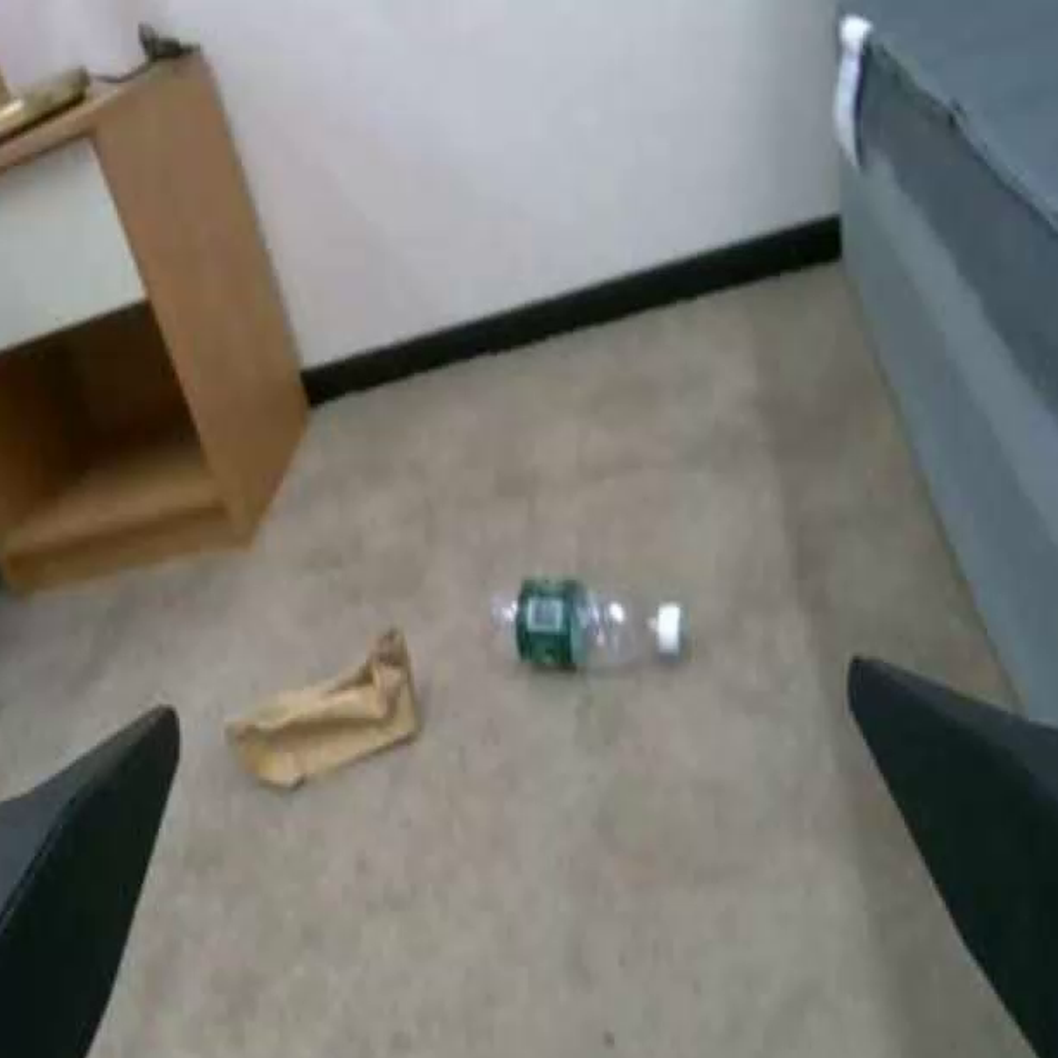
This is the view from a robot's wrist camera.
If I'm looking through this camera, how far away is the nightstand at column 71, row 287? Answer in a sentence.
Relative to the camera, the nightstand at column 71, row 287 sits at a depth of 100.8 cm.
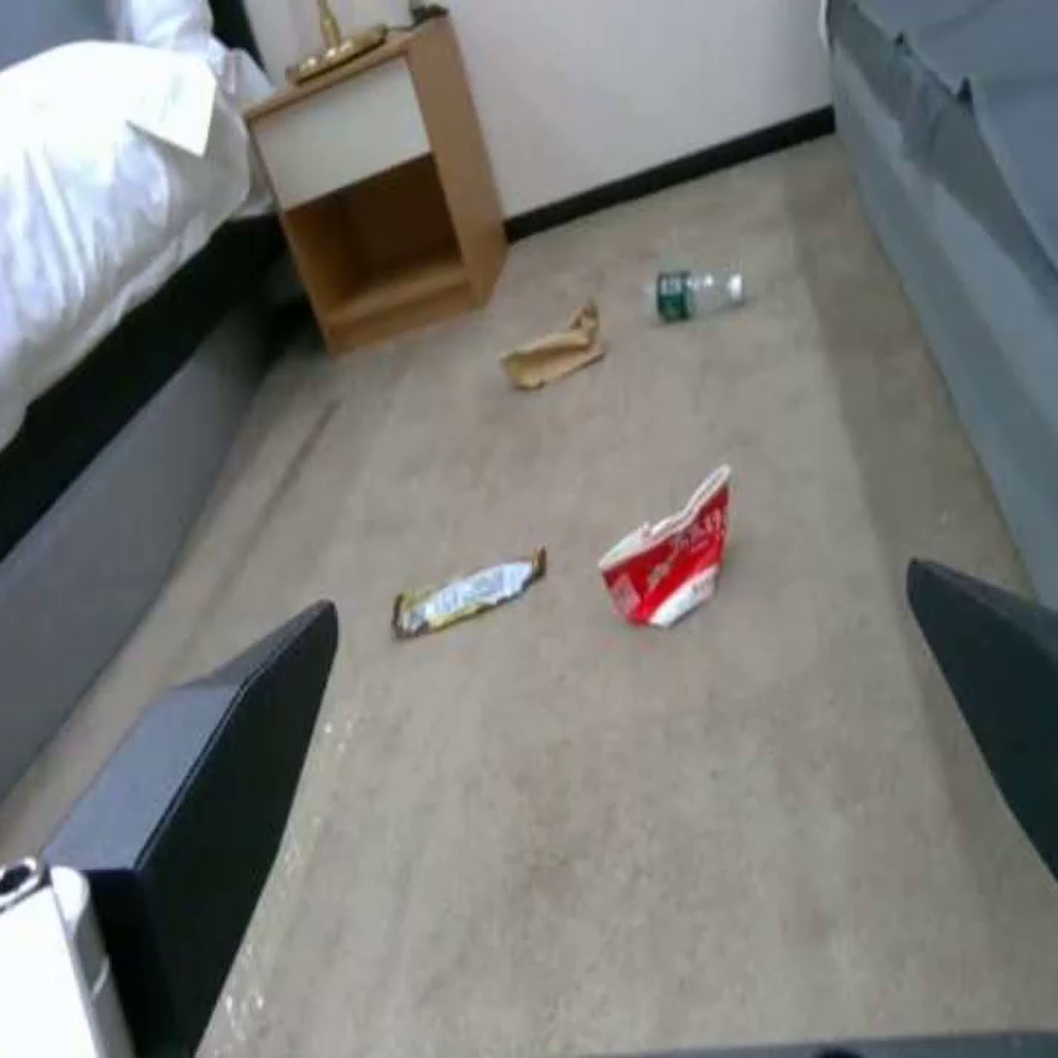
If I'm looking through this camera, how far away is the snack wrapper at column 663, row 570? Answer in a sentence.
Relative to the camera, the snack wrapper at column 663, row 570 sits at a depth of 78.3 cm.
